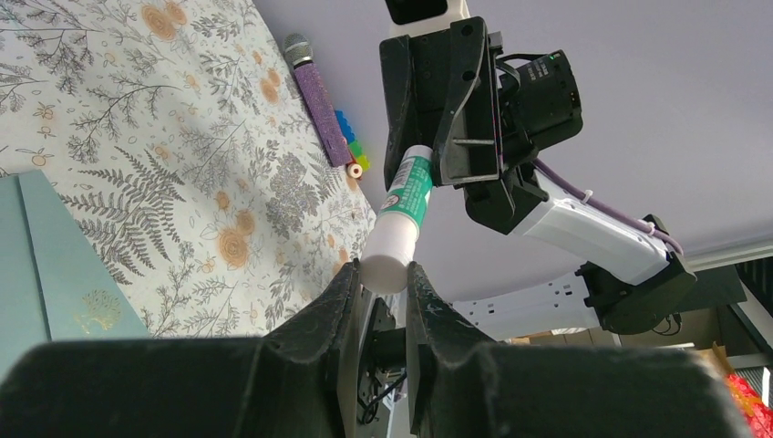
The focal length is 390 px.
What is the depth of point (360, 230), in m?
0.748
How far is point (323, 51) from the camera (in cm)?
69.8
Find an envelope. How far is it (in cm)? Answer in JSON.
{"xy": [63, 300], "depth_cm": 27.3}
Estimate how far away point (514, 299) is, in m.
0.543
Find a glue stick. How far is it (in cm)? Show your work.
Location: (390, 245)
Opposite edges: (378, 213), (421, 225)
Size in pixels = sqrt((421 - 378)^2 + (225 - 213)^2) = 45 px
True size: about 1.8 cm
Distance = focal length * true size / size in pixels = 390 * 1.8 / 45 = 15.6 cm
